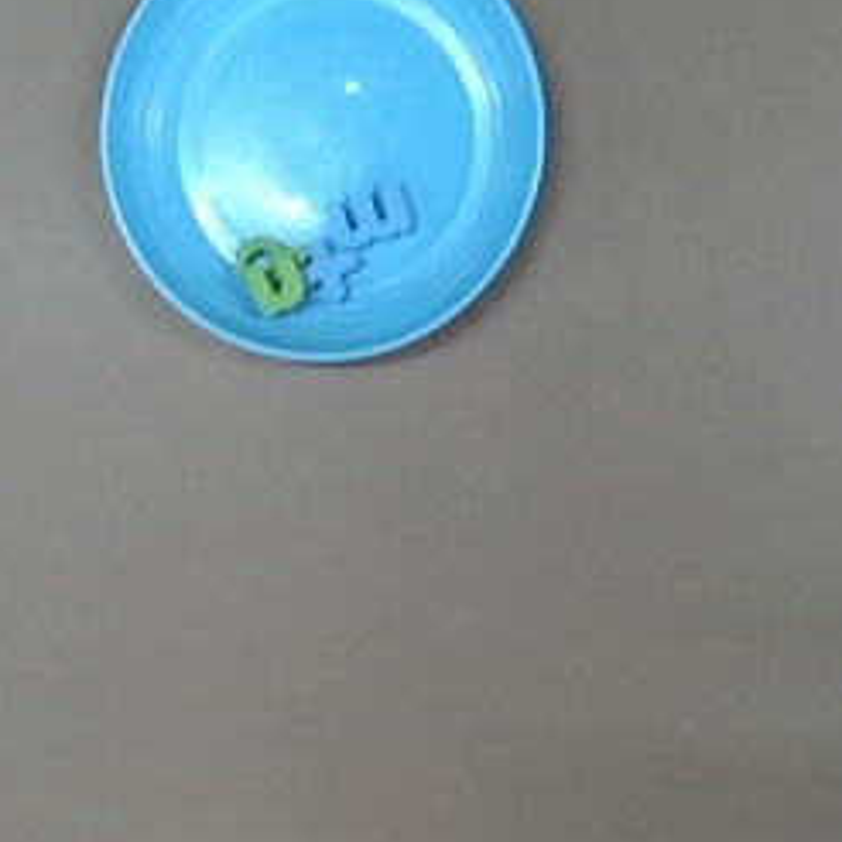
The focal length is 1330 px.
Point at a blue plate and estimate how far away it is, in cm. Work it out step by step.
Pixel: (278, 70)
Endpoints: (100, 133), (545, 133)
Size in pixels = 545 - 100 = 445 px
True size ≈ 20.0 cm
Distance from the camera = focal length · true size / size in pixels = 1330 · 20.0 / 445 = 59.8 cm
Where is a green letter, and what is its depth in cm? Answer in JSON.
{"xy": [272, 268], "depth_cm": 61.0}
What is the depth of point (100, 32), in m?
0.61
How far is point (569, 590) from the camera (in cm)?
63.4
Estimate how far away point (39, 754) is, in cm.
66.4
